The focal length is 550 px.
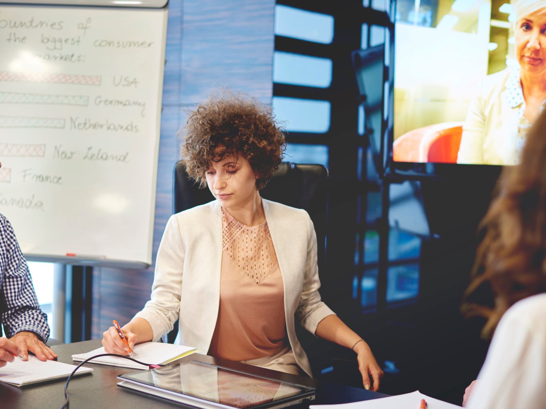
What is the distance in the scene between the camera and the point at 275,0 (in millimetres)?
2772

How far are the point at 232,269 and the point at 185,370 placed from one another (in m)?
0.60

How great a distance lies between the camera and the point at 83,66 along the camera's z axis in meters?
2.52

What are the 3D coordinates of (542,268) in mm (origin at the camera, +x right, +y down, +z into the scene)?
(282, 67, 579)

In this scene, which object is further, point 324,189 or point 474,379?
point 474,379

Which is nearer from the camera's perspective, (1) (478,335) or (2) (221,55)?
(1) (478,335)

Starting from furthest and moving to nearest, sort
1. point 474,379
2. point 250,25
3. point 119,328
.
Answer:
point 250,25 → point 474,379 → point 119,328

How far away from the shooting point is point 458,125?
7.51ft

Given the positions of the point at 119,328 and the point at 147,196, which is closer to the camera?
the point at 119,328

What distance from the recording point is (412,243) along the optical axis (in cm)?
260

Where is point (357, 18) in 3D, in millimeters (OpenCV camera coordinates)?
(409, -905, 2679)

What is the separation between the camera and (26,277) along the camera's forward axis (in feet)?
5.69

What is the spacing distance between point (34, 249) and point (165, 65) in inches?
47.1

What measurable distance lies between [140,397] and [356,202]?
1831mm

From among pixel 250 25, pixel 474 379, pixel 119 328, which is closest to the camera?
pixel 119 328

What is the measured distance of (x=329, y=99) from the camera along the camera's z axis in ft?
9.00

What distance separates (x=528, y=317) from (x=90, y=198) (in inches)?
88.6

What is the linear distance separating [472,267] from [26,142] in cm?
209

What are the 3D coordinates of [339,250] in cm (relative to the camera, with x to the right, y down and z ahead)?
(33, 23, 274)

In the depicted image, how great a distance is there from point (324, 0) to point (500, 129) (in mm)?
1098

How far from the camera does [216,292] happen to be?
1.70 m

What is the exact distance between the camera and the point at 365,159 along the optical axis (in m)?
2.68

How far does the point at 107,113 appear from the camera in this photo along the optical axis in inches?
98.8
